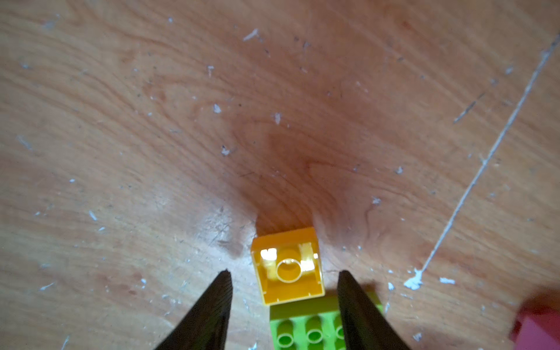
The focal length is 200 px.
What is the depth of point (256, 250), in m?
0.094
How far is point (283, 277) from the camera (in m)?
0.097
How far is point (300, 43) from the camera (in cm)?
8.3
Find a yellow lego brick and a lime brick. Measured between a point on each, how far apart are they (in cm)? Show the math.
Yellow lego brick: pixel (288, 267), depth ~ 9.8 cm
Lime brick: pixel (305, 330), depth ~ 10.9 cm
Difference across the image ~ 4.0 cm
Depth difference = 10.9 - 9.8 = 1.1 cm
Straight-line distance = sqrt(difference across the image**2 + depth difference**2) = sqrt(4.0**2 + 1.1**2) = 4.1 cm
